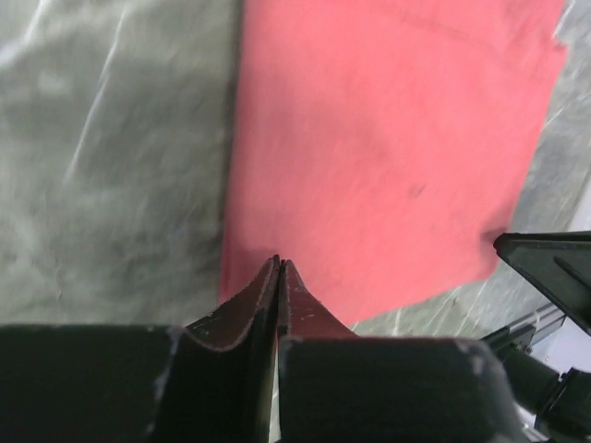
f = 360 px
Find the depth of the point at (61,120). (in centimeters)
Estimated at 11.3cm.

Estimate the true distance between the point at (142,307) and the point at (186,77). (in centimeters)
Close to 9.6cm.

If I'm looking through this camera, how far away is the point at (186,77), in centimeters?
That's 13.1cm.

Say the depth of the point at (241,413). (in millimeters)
63mm or so.

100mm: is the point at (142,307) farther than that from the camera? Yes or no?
yes

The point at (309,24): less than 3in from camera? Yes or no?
no

